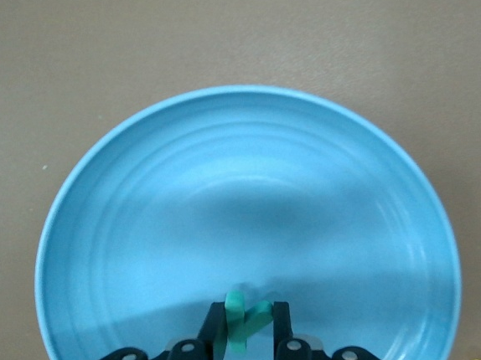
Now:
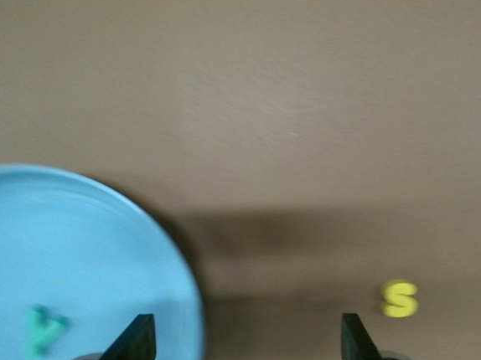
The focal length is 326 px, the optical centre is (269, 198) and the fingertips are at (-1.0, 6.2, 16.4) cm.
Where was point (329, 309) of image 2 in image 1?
out of view
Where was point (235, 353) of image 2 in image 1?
[470, 313]
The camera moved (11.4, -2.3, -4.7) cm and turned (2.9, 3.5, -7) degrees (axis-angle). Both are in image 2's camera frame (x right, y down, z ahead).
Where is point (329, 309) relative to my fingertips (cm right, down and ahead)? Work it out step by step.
Same point in image 1: out of view, so can't triangulate
Estimated depth: about 22.4 cm
Right of the camera = (x - centre x) * depth / focal length = (329 - 269) * 22.4 / 326 = 4.1 cm
Down from the camera = (y - centre y) * depth / focal length = (309 - 198) * 22.4 / 326 = 7.6 cm
From the fingertips = (right, down, depth) - fingertips = (4.1, 7.6, 22.4) - (-1.0, 6.2, 16.4) = (5.1, 1.4, 6.0) cm
Between the fingers? no
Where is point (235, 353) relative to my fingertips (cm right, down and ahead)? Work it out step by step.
Same point in image 1: (470, 313)
Lens distortion: small
Corrected for the turn = (470, 313) rotated by (-2.9, -3.5, 7) degrees = (431, 350)
Shift in x = 431 - 235 = 196 px
Pixels from centre = 431 - 269 = 162 px
Depth = (focal length * move right - pixels from centre * move ahead) / shift = (326 * 11.4 - 162 * (-4.7)) / 196 = (3716.4 - (-761.4)) / 196 = 4477.8 / 196 = 22.8 cm
Right of the camera = (x - centre x) * depth / focal length = (235 - 269) * 22.8 / 326 = -2.4 cm
Down from the camera = (y - centre y) * depth / focal length = (353 - 198) * 22.8 / 326 = 10.8 cm
From the fingertips = (right, down, depth) - fingertips = (-2.4, 10.8, 22.8) - (-1.0, 6.2, 16.4) = (-1.4, 4.6, 6.4) cm
Between the fingers? no
